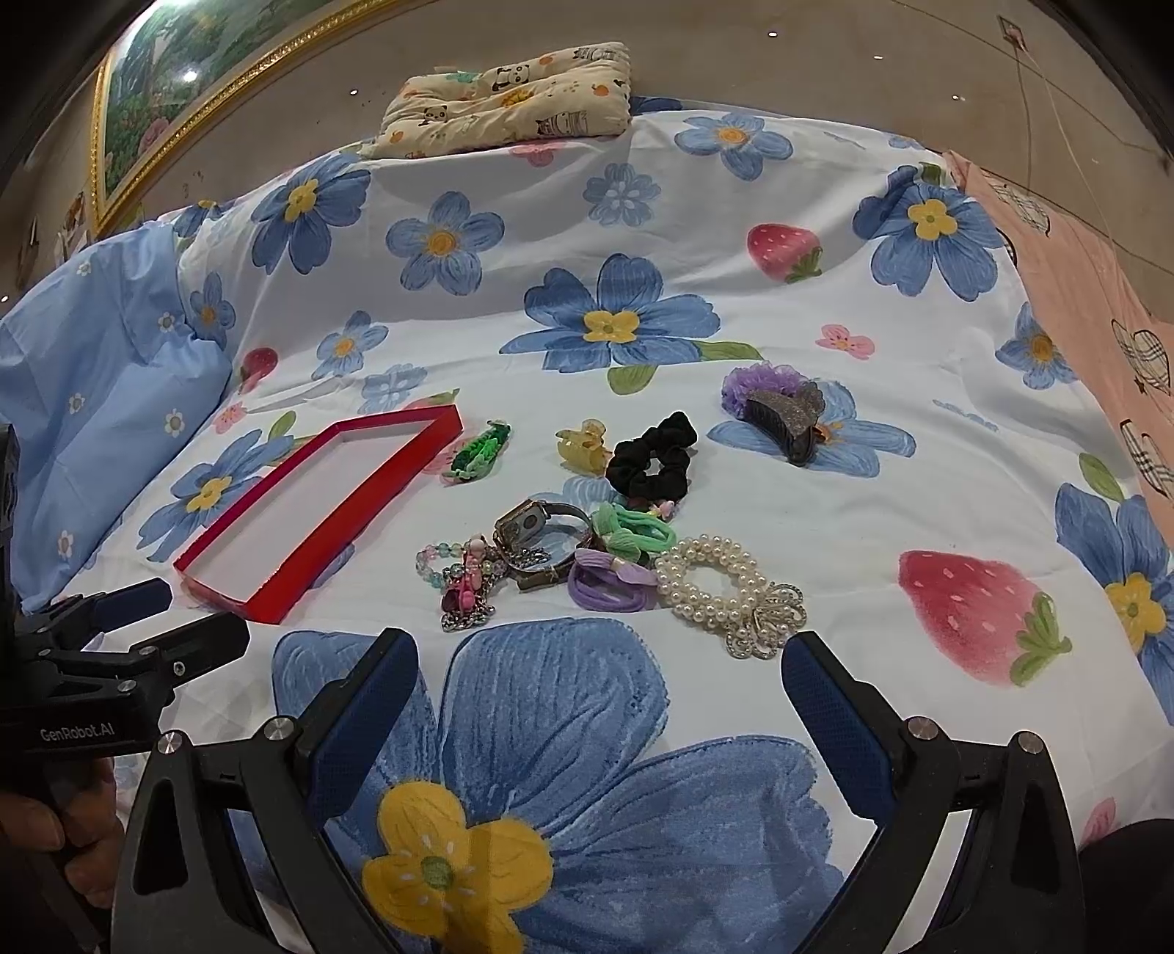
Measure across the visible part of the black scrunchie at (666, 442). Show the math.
Real span ≈ 5.3 cm
Opposite edges: (615, 447), (688, 461)
Apparent span = sqrt((688 - 615)^2 + (461 - 447)^2) = 74 px
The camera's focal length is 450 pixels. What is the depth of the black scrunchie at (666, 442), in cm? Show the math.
Distance from the camera = focal length * real span / apparent span = 450 * 5.3 / 74 = 32.2 cm
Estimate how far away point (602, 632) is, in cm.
20.2
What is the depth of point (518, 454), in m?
0.382
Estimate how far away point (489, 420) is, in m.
0.422
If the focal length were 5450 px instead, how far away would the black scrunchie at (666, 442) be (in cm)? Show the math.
Distance from the camera = focal length * real span / apparent span = 5450 * 5.3 / 74 = 390.3 cm
